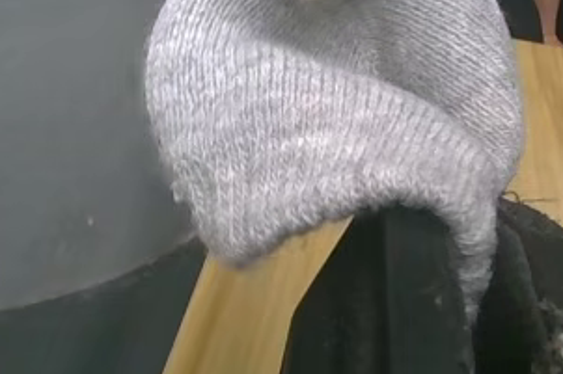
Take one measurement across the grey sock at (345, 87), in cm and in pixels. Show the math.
True size ~ 4.6 cm
Edge pixels: (147, 53), (520, 118)
Size in the image = sqrt((520 - 147)**2 + (118 - 53)**2) = 379 px
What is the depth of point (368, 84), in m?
0.084
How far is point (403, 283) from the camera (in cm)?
6.5
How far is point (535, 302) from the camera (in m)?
0.068
